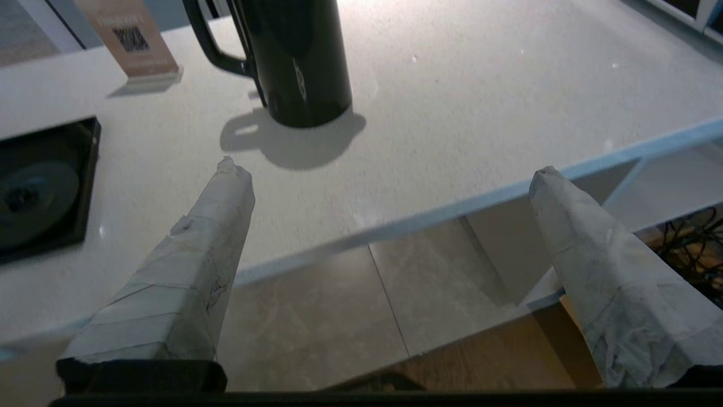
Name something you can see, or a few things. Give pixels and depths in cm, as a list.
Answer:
- tabletop (452, 113): 56.0 cm
- tray (85, 186): 51.1 cm

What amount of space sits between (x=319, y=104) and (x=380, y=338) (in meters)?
0.94

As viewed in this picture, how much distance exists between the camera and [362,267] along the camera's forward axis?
4.546 feet

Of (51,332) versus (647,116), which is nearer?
(51,332)

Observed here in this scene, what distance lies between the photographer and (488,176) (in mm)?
492

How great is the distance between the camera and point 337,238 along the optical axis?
1.487 ft

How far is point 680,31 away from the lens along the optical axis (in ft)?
2.09

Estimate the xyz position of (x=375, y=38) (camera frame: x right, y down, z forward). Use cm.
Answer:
(2.4, -30.8, 68.2)

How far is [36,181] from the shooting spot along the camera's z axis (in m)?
0.51

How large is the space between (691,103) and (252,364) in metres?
1.30

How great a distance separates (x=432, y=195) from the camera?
1.583ft

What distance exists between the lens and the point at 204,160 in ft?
1.78

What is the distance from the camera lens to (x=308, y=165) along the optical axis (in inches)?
20.52

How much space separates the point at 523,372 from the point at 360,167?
1.02m

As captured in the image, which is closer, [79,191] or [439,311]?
[79,191]

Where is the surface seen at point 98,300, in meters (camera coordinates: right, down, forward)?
(-0.314, 0.115, 0.429)

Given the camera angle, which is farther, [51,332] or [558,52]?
[558,52]

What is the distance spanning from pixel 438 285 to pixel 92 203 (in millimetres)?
1090
